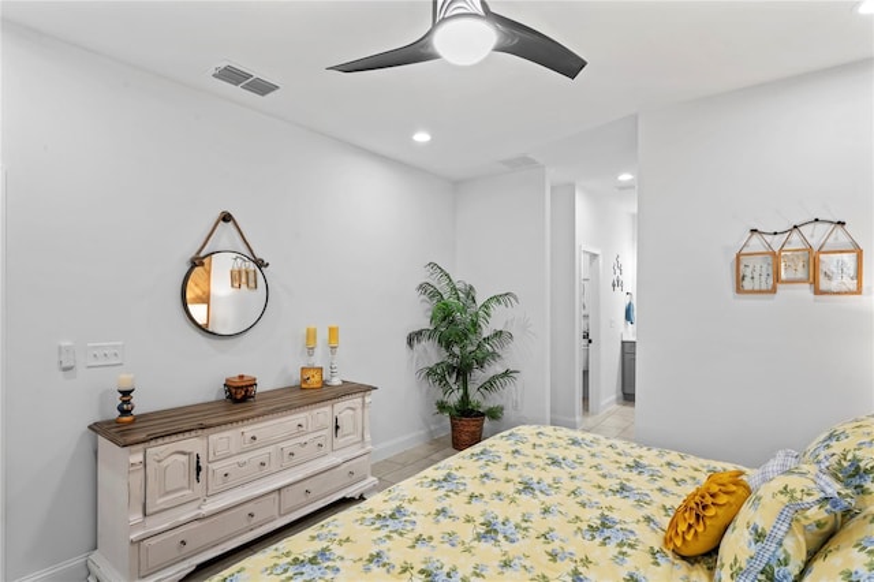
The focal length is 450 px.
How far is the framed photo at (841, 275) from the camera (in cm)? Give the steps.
Opposite edges: (814, 273), (862, 273)
Real span ≈ 26.4 cm
Span in pixels = 862 − 814 = 48 px
Distance from the camera = focal length × real span / span in pixels = 450 × 26.4 / 48 = 247.5 cm
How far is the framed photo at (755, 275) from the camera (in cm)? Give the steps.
Opposite edges: (755, 251), (755, 294)
Real span ≈ 25.9 cm
Span in pixels = 294 − 251 = 43 px
Distance from the camera = focal length × real span / span in pixels = 450 × 25.9 / 43 = 271.0 cm
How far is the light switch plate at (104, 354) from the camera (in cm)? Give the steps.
Opposite edges: (85, 355), (123, 353)
Real span ≈ 20.5 cm
Span in pixels = √((123 − 85)² + (355 − 353)²) = 38 px
Distance from the camera = focal length × real span / span in pixels = 450 × 20.5 / 38 = 242.8 cm
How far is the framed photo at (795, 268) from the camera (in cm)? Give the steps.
Opposite edges: (795, 248), (795, 283)
Real span ≈ 20.5 cm
Span in pixels = 283 − 248 = 35 px
Distance from the camera = focal length × real span / span in pixels = 450 × 20.5 / 35 = 263.6 cm
